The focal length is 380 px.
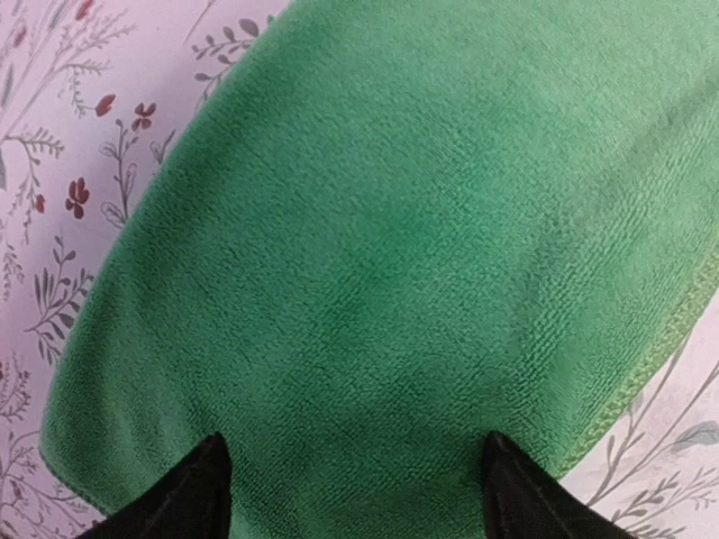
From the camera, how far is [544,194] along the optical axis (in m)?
0.09

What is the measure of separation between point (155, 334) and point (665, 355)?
0.16 m

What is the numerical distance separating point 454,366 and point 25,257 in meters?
0.19

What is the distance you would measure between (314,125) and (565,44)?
7.7cm

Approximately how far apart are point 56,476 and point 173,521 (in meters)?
0.12

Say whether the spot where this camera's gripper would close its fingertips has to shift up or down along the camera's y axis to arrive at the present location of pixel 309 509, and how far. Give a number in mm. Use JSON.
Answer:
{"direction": "down", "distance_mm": 25}

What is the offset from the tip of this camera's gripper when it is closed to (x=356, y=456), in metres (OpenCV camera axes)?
(0.000, 0.002, 0.005)

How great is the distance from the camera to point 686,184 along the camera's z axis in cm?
7.9

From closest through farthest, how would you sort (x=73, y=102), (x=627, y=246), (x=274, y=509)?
1. (x=627, y=246)
2. (x=274, y=509)
3. (x=73, y=102)

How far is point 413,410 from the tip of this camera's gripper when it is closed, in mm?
20

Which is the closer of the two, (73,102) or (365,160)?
(365,160)

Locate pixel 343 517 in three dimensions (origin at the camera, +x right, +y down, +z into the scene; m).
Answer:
(-0.004, 0.078, 0.101)

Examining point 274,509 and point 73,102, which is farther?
point 73,102

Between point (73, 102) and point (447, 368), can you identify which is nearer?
point (447, 368)

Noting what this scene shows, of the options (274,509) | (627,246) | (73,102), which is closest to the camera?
(627,246)

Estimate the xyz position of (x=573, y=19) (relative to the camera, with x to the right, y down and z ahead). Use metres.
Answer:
(0.064, -0.072, 0.084)

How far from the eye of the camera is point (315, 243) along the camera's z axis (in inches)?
3.90

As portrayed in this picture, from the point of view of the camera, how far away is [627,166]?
0.271 ft

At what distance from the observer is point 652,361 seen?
8.5cm

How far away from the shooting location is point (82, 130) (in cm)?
12.6

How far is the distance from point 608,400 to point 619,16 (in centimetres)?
11.4

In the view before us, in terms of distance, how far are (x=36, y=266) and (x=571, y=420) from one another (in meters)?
0.21

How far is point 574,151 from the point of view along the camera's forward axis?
8.6cm

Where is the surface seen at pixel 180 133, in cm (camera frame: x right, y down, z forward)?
(-5.9, -4.4, 11.5)

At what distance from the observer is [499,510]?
0.08 m

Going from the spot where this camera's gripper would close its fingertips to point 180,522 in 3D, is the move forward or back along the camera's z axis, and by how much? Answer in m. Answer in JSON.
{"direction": "back", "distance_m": 0.031}

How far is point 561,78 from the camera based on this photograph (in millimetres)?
87
